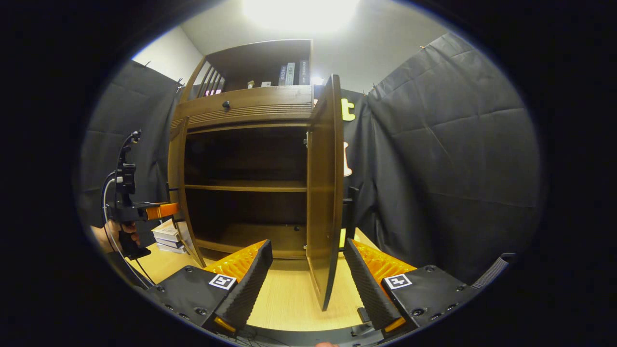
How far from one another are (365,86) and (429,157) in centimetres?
131.3

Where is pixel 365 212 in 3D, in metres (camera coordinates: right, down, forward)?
(0.475, 0.347, 1.238)

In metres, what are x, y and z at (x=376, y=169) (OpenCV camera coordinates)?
(0.521, -0.068, 1.126)

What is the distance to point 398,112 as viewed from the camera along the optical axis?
0.861 m

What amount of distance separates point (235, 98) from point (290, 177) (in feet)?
1.765

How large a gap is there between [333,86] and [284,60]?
0.772m

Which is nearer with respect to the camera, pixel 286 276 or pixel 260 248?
pixel 260 248

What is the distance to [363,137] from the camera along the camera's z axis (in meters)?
1.314

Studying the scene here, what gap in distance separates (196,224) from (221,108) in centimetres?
63.1

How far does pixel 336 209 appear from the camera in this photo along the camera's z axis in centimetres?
19.1

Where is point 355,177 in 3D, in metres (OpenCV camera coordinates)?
(0.400, 0.005, 1.311)

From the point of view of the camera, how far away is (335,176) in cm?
18.8

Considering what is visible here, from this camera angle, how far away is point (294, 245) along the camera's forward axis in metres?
0.601

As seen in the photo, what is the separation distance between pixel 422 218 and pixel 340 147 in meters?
0.842

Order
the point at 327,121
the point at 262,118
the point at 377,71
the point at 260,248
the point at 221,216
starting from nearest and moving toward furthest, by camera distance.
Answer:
the point at 260,248
the point at 327,121
the point at 262,118
the point at 221,216
the point at 377,71

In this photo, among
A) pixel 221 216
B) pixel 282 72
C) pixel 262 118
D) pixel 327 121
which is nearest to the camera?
pixel 327 121

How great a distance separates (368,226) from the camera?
1183mm

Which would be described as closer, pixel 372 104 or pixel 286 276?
pixel 286 276

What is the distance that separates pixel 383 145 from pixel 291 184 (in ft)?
2.917

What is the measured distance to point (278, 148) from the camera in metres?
0.817

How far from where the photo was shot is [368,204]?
1.216 meters

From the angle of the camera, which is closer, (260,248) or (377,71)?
(260,248)

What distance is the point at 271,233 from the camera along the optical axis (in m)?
0.717
